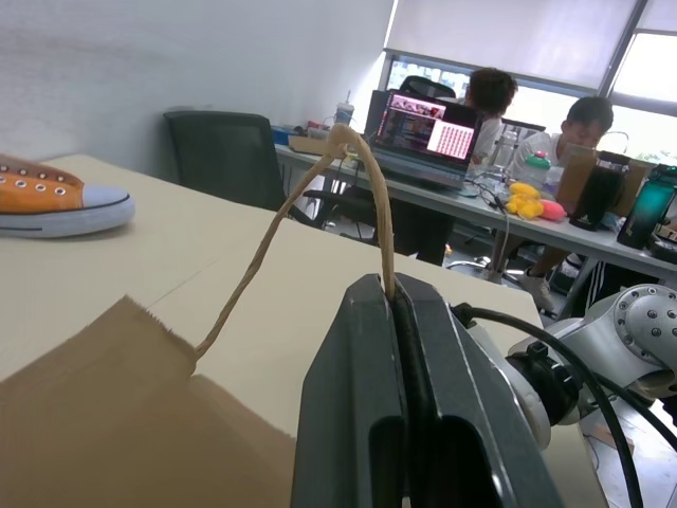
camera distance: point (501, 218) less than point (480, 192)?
Yes

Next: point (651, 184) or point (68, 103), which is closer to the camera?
point (68, 103)

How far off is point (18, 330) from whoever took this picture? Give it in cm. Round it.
35

